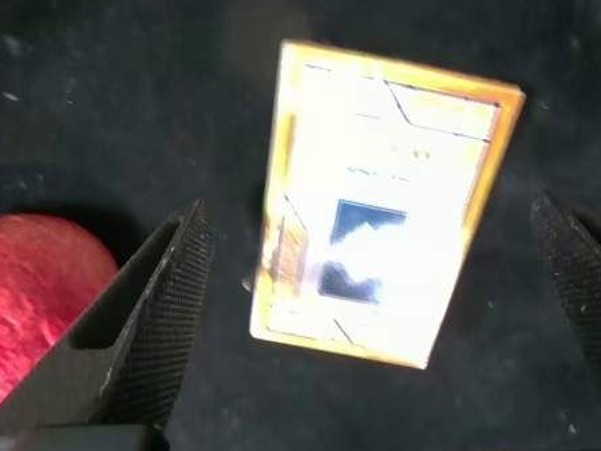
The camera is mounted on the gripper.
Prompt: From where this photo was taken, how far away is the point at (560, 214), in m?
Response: 0.10 metres

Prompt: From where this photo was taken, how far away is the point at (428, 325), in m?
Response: 0.14 metres

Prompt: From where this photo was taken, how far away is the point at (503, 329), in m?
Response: 0.16 metres

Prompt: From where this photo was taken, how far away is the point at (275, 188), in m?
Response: 0.13 metres

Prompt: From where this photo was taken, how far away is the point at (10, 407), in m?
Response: 0.07 metres

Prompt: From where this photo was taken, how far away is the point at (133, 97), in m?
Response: 0.14 metres

